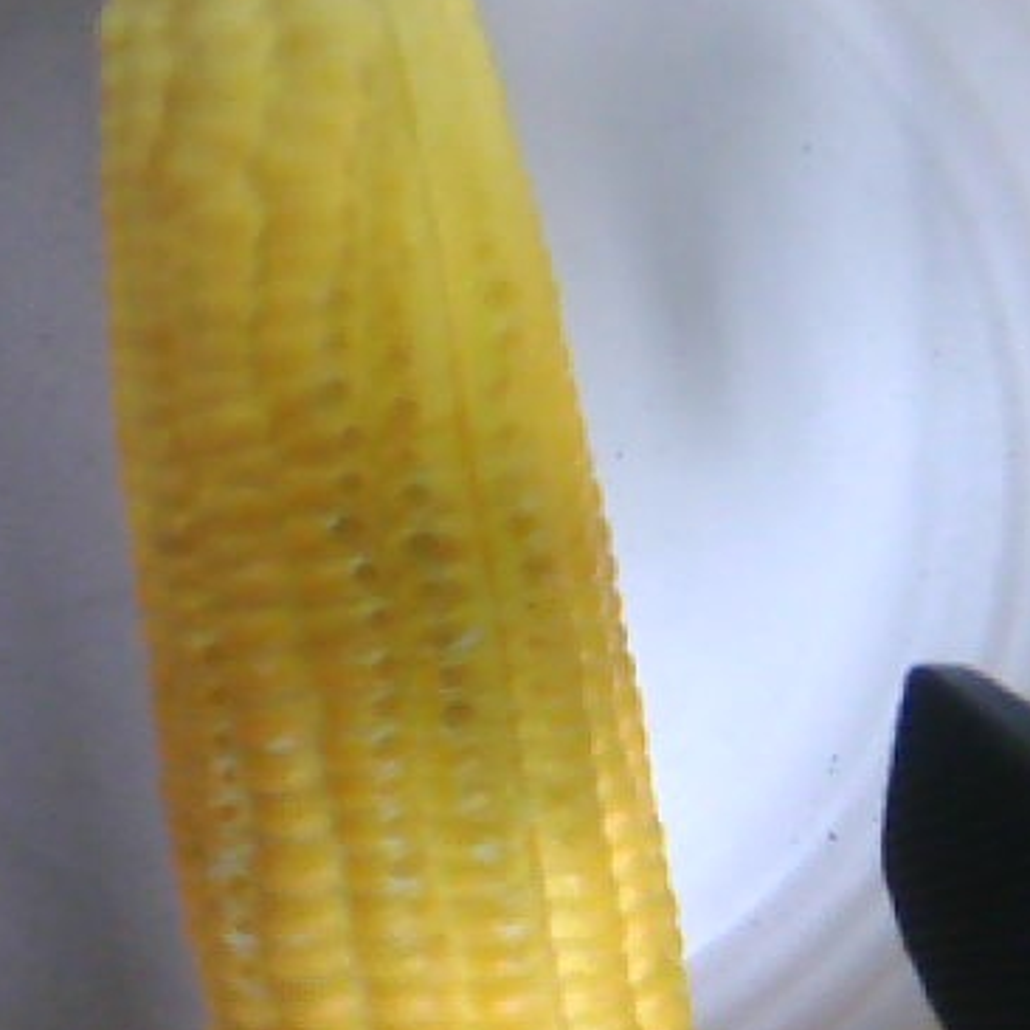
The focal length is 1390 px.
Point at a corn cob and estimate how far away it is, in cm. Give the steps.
Location: (401, 716)
Endpoints: (134, 530), (586, 453)
Span in the image = √((586 - 134)² + (530 - 453)²) = 459 px
Actual span ≈ 3.9 cm
Depth = focal length × actual span / span in the image = 1390 × 3.9 / 459 = 11.8 cm
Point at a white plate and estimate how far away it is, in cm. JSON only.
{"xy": [927, 316], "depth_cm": 16.7}
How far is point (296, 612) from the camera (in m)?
0.110
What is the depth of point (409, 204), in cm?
11.0
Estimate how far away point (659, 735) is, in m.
0.173
